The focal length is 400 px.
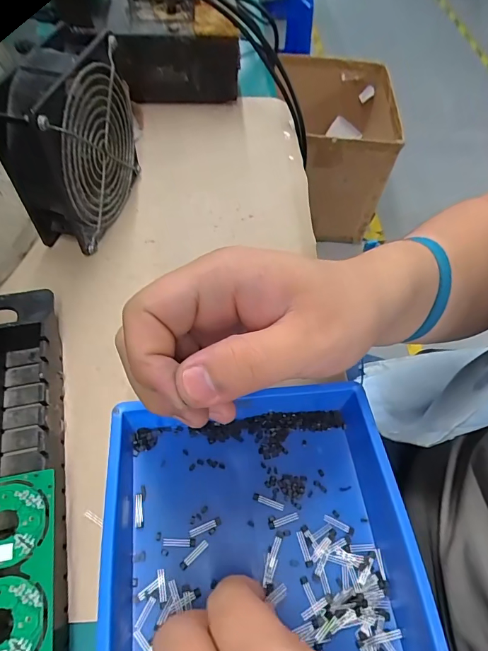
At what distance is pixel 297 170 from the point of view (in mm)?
414

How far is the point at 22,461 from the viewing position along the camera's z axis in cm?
24.0

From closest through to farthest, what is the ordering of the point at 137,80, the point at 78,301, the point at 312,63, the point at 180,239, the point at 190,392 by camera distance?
1. the point at 190,392
2. the point at 78,301
3. the point at 180,239
4. the point at 137,80
5. the point at 312,63

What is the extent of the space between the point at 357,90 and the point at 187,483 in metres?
1.474

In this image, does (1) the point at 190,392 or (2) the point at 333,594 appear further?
(2) the point at 333,594

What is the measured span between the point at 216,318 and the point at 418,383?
1.097 ft

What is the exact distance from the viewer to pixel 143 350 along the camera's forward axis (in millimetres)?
160

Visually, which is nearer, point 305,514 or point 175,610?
point 175,610

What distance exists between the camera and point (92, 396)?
270 mm

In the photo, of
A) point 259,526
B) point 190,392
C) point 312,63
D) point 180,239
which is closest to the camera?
point 190,392

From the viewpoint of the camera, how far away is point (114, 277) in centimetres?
32.5

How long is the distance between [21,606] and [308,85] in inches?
55.51

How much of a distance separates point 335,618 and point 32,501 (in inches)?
6.60

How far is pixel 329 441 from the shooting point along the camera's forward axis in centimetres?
25.8

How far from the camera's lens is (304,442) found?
25.5 cm

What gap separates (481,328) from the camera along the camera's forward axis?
0.353 meters

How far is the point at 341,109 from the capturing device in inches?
54.53

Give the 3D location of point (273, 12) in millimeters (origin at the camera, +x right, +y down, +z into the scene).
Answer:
(103, -1106, 1484)

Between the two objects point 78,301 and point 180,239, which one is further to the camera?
point 180,239

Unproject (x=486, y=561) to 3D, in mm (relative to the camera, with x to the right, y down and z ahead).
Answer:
(151, 148, 247)

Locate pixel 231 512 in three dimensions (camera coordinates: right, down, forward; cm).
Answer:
(-0.7, 10.9, 22.9)

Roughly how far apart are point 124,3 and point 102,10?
2.2cm

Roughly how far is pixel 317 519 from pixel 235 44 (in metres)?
0.439
